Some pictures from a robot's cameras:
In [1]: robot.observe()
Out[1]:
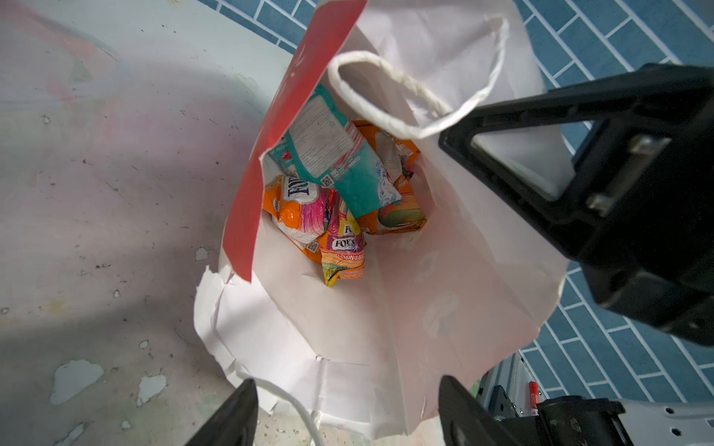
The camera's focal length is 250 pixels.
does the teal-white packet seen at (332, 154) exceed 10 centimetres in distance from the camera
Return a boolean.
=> true
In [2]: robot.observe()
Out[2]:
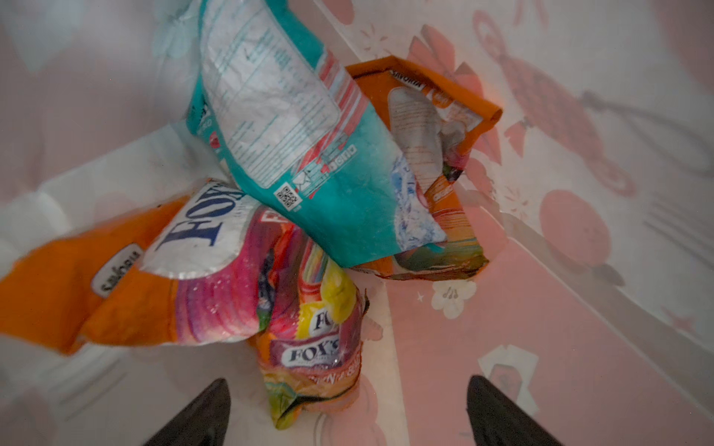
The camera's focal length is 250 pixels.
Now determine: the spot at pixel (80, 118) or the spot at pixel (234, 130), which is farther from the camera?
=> spot at pixel (80, 118)
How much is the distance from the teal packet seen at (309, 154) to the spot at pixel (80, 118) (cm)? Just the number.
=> 13.2
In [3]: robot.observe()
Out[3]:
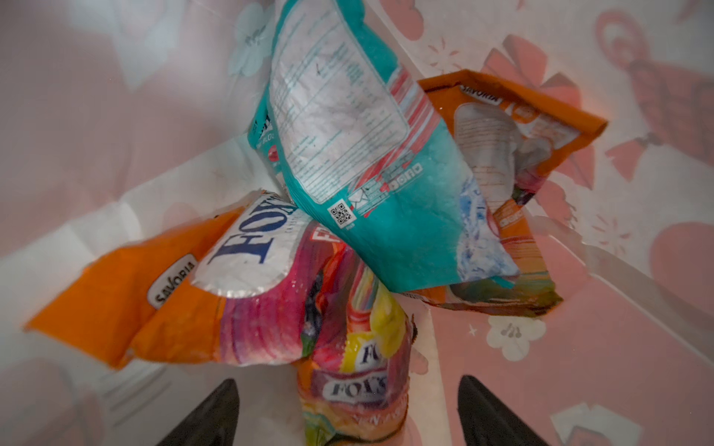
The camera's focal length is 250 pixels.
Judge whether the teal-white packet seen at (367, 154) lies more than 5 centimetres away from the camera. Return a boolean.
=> true
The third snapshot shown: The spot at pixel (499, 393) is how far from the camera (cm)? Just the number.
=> 17.3
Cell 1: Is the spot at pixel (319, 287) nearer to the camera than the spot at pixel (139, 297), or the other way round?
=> spot at pixel (139, 297)
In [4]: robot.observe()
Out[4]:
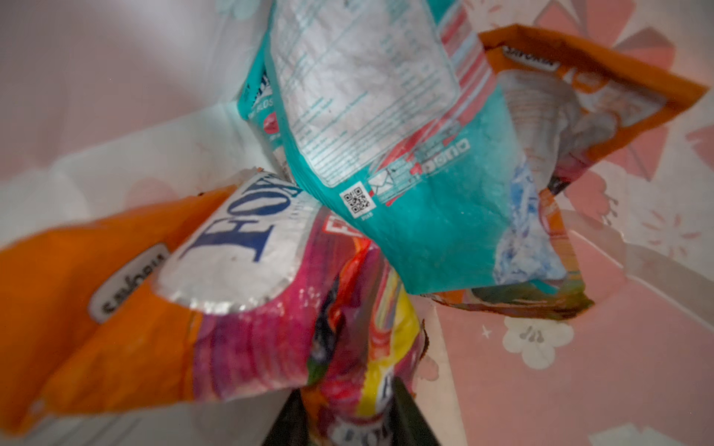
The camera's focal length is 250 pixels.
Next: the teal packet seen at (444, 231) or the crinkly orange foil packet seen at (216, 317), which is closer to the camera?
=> crinkly orange foil packet
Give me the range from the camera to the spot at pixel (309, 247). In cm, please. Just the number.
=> 7.3
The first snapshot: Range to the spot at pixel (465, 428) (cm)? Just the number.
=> 7.2
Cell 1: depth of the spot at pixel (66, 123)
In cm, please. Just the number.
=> 19.1
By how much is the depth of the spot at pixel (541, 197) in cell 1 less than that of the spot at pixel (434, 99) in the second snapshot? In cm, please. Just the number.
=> 4.1
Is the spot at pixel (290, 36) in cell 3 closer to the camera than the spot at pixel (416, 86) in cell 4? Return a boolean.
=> false
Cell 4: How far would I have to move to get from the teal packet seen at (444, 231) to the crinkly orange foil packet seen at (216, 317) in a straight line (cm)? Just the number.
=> 7.9
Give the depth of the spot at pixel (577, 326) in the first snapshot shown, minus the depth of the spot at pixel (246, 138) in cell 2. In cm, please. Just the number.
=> 43.8
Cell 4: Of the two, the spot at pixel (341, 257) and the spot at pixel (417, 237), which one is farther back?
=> spot at pixel (417, 237)
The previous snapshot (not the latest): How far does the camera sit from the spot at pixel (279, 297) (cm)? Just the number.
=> 9.0
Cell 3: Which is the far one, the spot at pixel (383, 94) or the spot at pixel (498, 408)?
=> spot at pixel (383, 94)
